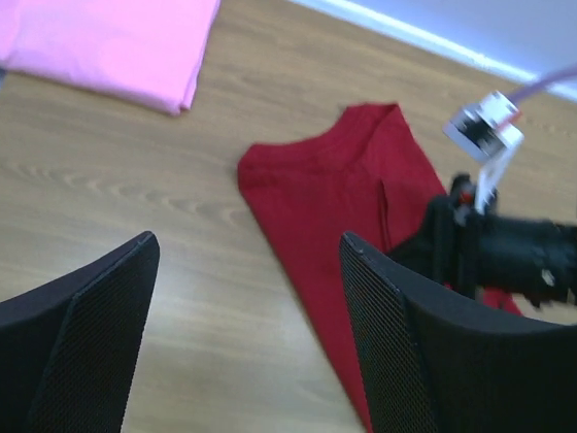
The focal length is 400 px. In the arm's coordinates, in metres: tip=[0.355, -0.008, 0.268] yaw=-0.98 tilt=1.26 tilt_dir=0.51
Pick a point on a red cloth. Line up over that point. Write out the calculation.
Red cloth: at (362, 177)
Going straight down, the gripper lands at: (188, 307)
Offset right in the picture ≈ 0.185 m
Offset up in the picture ≈ 0.145 m
Picture right, in the arm's axes = (cos(yaw), sin(yaw)) = (cos(-0.98), sin(-0.98)) = (0.557, -0.830)
Picture up, in the arm's axes = (-sin(yaw), cos(yaw)) = (0.830, 0.557)
Move = offset right * picture right + offset up * picture up = 0.185 * (0.557, -0.830) + 0.145 * (0.830, 0.557) = (0.223, -0.073) m
Goal = tip + move = (0.355, -0.008) + (0.223, -0.073) = (0.578, -0.081) m
Length of the move = sqrt(0.223^2 + (-0.073)^2) = 0.235 m
Lined up before the move (within 0.02 m)? 0.235 >= 0.02, so no
